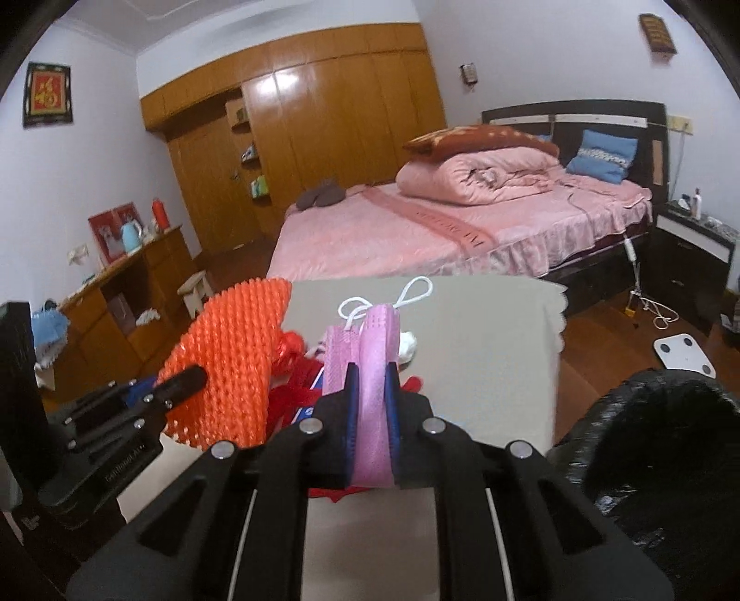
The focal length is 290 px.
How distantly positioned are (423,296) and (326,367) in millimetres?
345

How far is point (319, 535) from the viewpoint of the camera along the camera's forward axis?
0.176 m

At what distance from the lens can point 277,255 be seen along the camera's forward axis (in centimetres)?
106.3

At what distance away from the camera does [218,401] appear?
0.532 ft

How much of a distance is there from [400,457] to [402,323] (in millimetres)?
348

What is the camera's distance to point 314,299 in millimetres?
539

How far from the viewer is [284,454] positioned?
6.5 centimetres

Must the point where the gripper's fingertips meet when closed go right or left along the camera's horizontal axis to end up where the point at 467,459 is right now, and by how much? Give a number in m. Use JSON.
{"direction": "right", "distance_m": 0.024}

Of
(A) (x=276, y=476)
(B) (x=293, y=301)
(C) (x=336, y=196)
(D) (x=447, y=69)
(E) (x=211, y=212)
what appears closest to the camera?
(A) (x=276, y=476)

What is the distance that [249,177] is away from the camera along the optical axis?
2.991 meters

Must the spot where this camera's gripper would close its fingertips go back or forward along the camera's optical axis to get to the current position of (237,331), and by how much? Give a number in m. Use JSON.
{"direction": "forward", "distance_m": 0.066}

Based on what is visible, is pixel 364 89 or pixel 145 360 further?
pixel 364 89

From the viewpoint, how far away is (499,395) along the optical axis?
26.8cm

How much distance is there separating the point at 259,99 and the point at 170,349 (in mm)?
2736

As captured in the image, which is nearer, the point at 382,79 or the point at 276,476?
the point at 276,476

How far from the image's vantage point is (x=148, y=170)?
7.513ft

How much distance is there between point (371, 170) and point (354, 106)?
0.825 metres

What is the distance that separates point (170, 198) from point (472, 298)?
3.856m

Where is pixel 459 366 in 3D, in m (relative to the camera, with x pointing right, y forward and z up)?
(0.104, 0.318, -0.075)

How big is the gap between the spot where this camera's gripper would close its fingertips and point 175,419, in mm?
146

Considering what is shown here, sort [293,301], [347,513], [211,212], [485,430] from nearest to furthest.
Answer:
[347,513] → [485,430] → [293,301] → [211,212]

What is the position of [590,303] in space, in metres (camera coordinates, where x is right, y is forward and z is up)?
(1.002, 1.007, 0.000)

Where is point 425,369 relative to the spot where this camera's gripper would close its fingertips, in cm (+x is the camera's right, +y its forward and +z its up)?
(6.5, 20.0, -4.2)

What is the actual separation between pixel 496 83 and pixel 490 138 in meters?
1.687

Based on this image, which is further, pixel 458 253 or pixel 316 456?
pixel 458 253

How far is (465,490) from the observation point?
52 mm

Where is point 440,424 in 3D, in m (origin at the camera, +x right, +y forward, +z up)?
(0.021, 0.078, -0.036)
